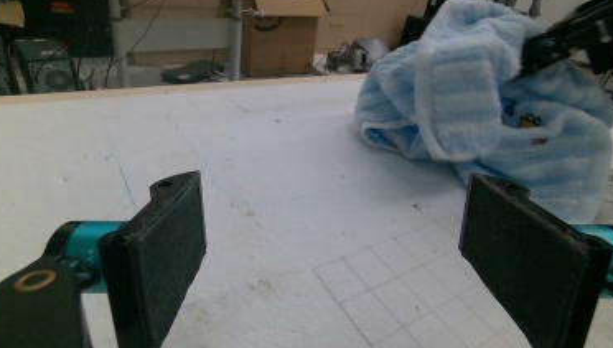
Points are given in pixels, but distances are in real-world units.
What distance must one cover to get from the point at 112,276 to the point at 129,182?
0.19 m

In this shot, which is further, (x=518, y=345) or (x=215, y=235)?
(x=215, y=235)

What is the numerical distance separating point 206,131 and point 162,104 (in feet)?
0.23

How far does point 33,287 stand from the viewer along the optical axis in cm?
5.6

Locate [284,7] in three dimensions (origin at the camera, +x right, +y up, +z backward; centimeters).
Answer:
(-14.0, 103.4, -222.1)

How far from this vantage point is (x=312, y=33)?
8.101 ft

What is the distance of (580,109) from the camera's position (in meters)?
0.27

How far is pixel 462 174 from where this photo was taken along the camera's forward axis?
29.2 centimetres

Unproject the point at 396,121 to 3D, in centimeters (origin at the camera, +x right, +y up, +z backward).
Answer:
(7.6, 4.5, -30.5)

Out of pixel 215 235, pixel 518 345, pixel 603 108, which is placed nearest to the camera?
pixel 518 345

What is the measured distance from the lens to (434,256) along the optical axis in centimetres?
21.0

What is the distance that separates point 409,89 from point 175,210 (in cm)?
23.8

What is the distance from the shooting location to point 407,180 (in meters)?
0.28

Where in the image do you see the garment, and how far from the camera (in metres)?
(477, 111), 0.257 metres

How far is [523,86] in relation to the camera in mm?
281

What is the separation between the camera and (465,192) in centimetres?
27.8

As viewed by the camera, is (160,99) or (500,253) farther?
(160,99)

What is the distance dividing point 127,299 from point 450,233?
208 millimetres
